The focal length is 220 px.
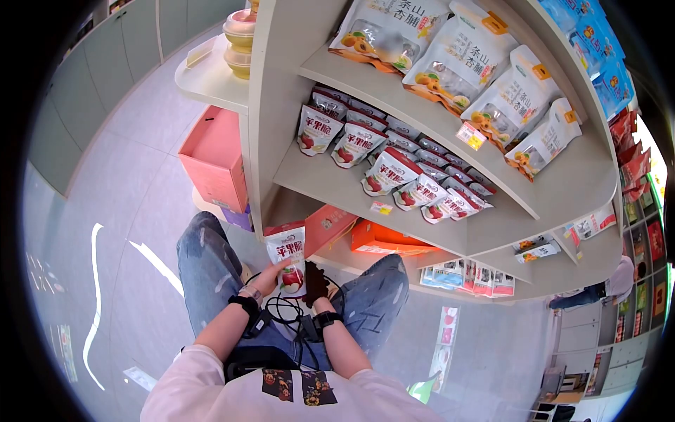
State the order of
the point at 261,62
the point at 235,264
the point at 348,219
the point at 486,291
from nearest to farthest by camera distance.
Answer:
the point at 261,62
the point at 235,264
the point at 348,219
the point at 486,291

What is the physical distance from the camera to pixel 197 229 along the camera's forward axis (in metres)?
0.40

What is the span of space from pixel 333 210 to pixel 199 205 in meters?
0.59

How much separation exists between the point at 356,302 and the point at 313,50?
58.8cm

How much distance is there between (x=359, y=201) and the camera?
67.5 centimetres

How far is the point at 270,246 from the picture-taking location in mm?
486

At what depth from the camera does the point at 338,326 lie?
1.473 feet

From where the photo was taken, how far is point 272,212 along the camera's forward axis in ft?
2.88

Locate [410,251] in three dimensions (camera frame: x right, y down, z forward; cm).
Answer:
(26.3, 16.5, 96.4)

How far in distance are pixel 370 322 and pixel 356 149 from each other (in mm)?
473

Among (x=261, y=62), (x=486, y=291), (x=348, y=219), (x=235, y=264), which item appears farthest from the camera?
(x=486, y=291)

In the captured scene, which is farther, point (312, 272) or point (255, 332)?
point (312, 272)

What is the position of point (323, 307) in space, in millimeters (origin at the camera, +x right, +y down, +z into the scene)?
(-72, 216, 478)

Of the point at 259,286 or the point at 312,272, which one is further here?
the point at 312,272

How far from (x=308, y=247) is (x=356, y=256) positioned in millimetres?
360

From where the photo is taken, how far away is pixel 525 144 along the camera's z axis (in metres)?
0.45

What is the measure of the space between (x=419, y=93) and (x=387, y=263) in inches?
18.54

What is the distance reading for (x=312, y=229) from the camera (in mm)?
735

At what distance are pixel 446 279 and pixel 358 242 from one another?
1.684 ft

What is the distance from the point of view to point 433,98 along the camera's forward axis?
42.5 cm

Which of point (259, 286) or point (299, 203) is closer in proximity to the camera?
point (259, 286)

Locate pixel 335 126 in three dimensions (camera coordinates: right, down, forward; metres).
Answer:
(-0.048, -0.243, 0.552)

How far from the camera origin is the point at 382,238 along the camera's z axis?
31.68 inches
